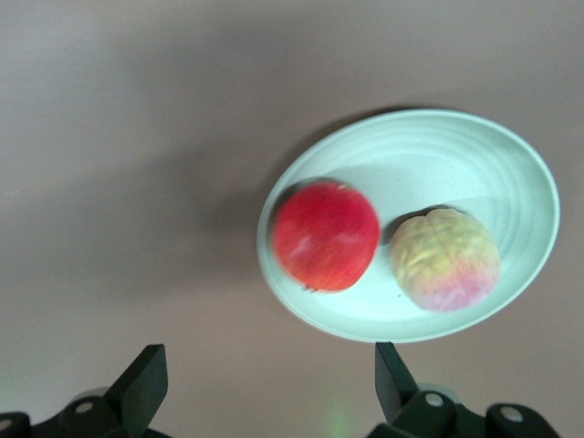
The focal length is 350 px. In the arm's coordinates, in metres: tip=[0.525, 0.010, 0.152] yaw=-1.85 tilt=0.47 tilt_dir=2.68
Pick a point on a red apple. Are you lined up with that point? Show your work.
Red apple: at (325, 233)
Where the gripper would land: (287, 240)
Error right in the picture ≈ 0.025 m
Error up in the picture ≈ 0.012 m
Picture right, in the arm's axes = (cos(yaw), sin(yaw)) = (cos(-1.85), sin(-1.85)) = (-0.276, -0.961)
Picture up, in the arm's axes = (-sin(yaw), cos(yaw)) = (0.961, -0.276)
Move = error right × picture right + error up × picture up = 0.025 × (-0.276, -0.961) + 0.012 × (0.961, -0.276) = (0.005, -0.027) m
Target = tip + move = (0.525, 0.010) + (0.005, -0.027) = (0.530, -0.017) m
Length of the move = √(0.005² + (-0.027)²) = 0.027 m
Lined up (within 0.02 m)? 0.027 ≥ 0.02, so no
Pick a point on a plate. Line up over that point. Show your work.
Plate: at (412, 160)
Where the gripper would land: (287, 240)
Error right in the picture ≈ 0.088 m
Error up in the picture ≈ 0.035 m
Picture right, in the arm's axes = (cos(yaw), sin(yaw)) = (cos(-1.85), sin(-1.85)) = (-0.276, -0.961)
Picture up, in the arm's axes = (-sin(yaw), cos(yaw)) = (0.961, -0.276)
Move = error right × picture right + error up × picture up = 0.088 × (-0.276, -0.961) + 0.035 × (0.961, -0.276) = (0.009, -0.094) m
Target = tip + move = (0.525, 0.010) + (0.009, -0.094) = (0.534, -0.084) m
Length of the move = √(0.009² + (-0.094)²) = 0.094 m
Already lined up (within 0.02 m)? 0.094 ≥ 0.02, so no
